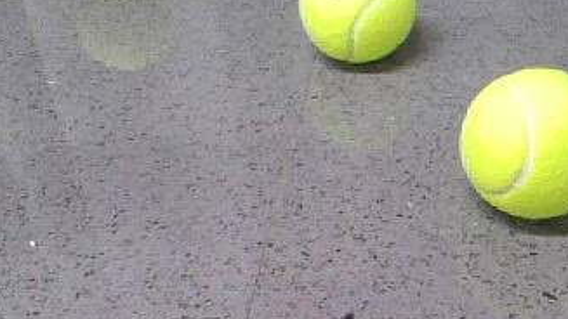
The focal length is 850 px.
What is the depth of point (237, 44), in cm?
53.7
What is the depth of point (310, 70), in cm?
50.6
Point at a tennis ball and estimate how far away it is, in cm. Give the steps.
Position in the image: (541, 137)
Edges: (540, 68), (540, 217)
Apparent span = 217 - 68 = 149 px
Actual span ≈ 6.4 cm
Distance from the camera = focal length × actual span / apparent span = 850 × 6.4 / 149 = 36.5 cm
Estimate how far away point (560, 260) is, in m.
0.36
